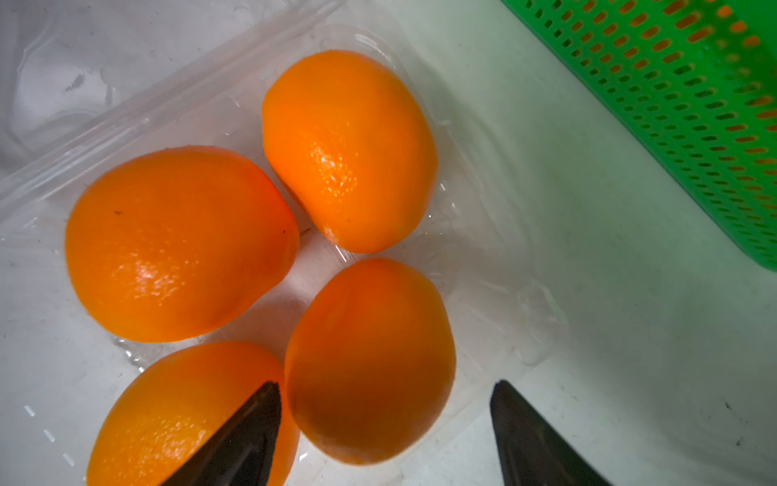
<question>If this photo were flipped top-to-bottom, on which side would the container at pixel x=71, y=371 appear, left or right?
A. right B. left</question>
<answer>B. left</answer>
<question>If the photo were rotated a quarter turn counterclockwise, would the container at pixel x=71, y=371 end up nearer the bottom or top?
A. bottom B. top</question>
<answer>A. bottom</answer>
<question>In the picture, is moving to the green basket at pixel x=676, y=61 from the centre a move away from or towards the right edge?
A. towards B. away from</question>
<answer>A. towards</answer>
